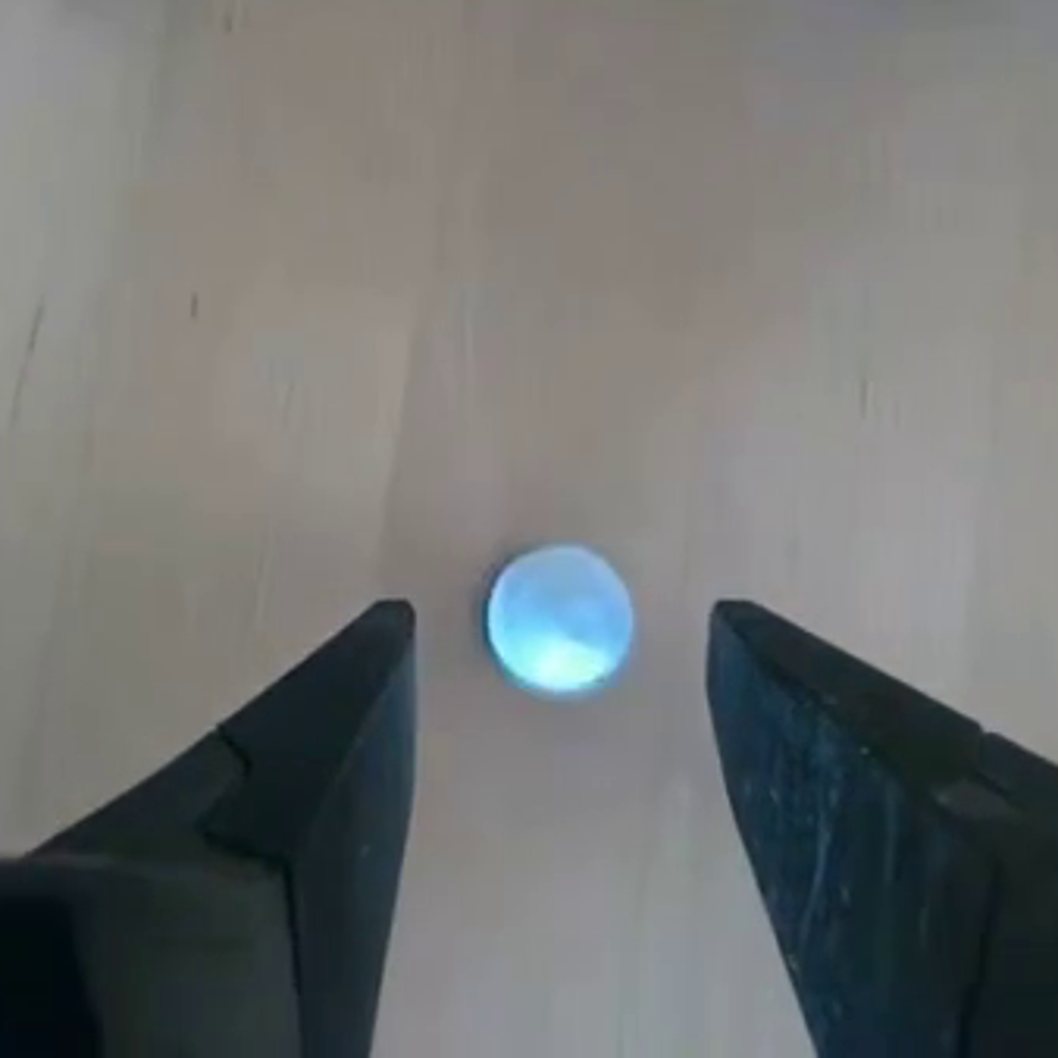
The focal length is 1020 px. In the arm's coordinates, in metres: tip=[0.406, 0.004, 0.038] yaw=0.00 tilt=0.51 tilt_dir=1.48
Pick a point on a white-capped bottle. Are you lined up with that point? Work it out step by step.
White-capped bottle: at (555, 618)
Spot straight below the gripper: (507, 661)
Gap right in the image ~ 0.007 m
Gap up in the image ~ 0.007 m
Image right, in the arm's axes = (cos(yaw), sin(yaw)) = (cos(0.00), sin(0.00)) = (1.000, 0.000)
Image up, in the arm's axes = (-sin(yaw), cos(yaw)) = (0.000, 1.000)
Move = gap right * image right + gap up * image up = 0.007 * (1.000, 0.000) + 0.007 * (0.000, 1.000) = (0.007, 0.007) m
Goal = tip + move = (0.406, 0.004) + (0.007, 0.007) = (0.413, 0.011) m
Distance to move = sqrt(0.007**2 + 0.007**2) = 0.010 m
Lined up (within 0.02 m)? 0.010 < 0.02, so yes
